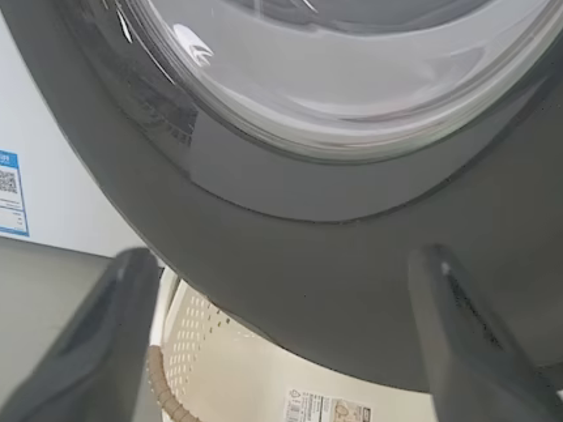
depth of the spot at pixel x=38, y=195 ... 57.9 cm
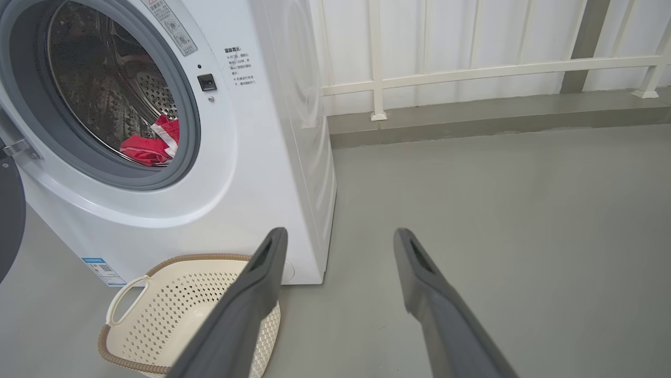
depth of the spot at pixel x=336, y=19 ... 116.2 cm
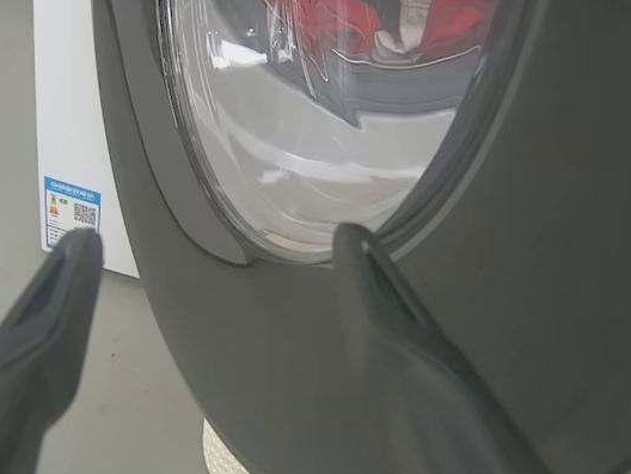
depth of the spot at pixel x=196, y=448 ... 57.1 cm
